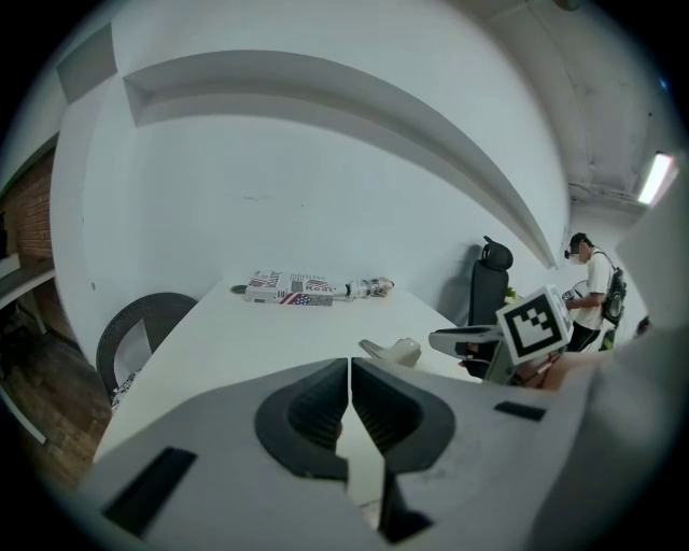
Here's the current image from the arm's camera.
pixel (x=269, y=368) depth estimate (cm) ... 24
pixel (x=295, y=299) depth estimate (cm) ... 45
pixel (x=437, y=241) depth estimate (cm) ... 74
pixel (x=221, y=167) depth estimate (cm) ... 39
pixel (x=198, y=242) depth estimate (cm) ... 45
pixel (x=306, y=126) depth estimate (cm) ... 43
